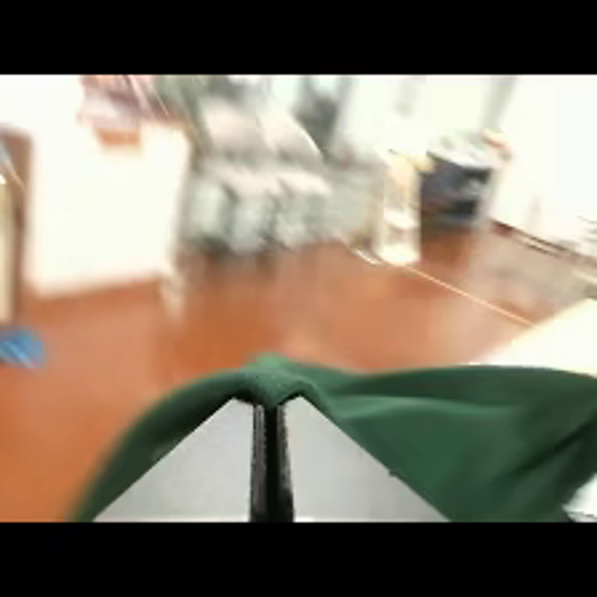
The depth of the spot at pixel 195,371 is 1473 millimeters.
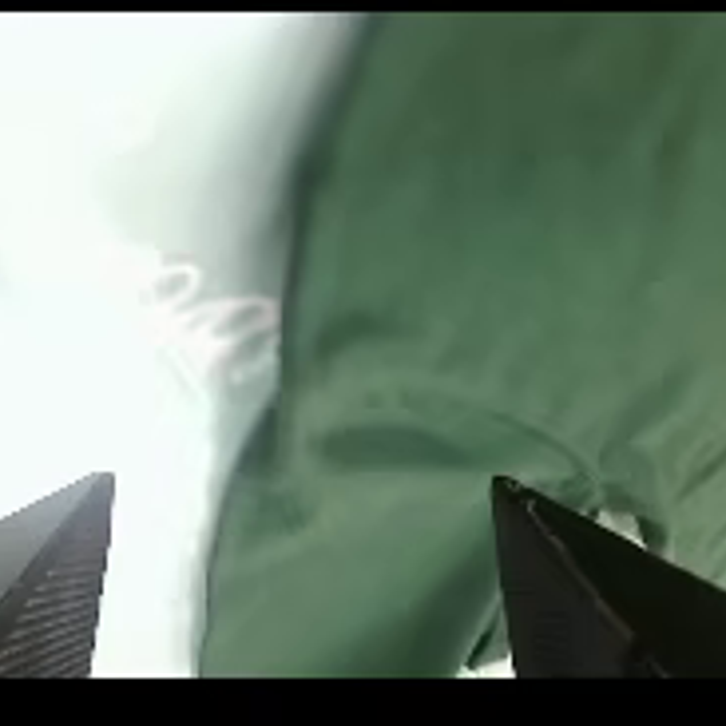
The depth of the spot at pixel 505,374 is 279 millimeters.
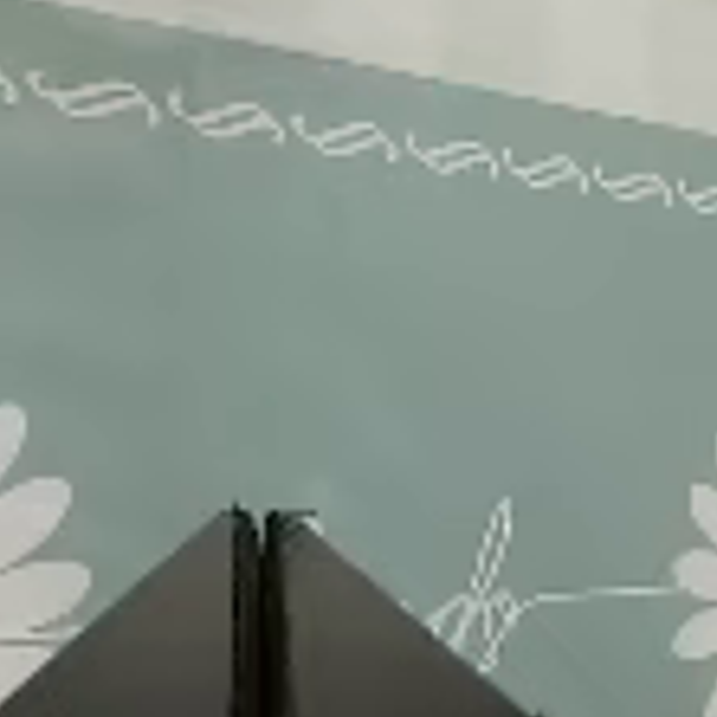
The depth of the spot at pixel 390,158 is 376 millimeters.
